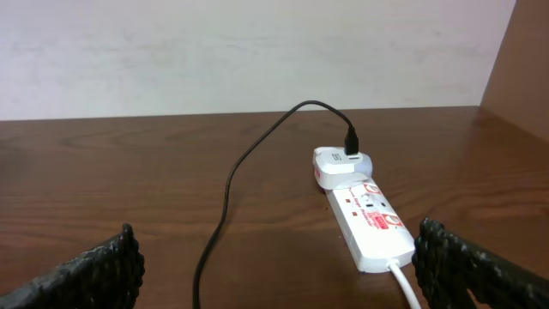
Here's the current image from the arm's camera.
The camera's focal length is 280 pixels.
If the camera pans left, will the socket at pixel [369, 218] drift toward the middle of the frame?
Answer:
no
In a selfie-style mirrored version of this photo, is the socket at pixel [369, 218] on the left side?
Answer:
yes
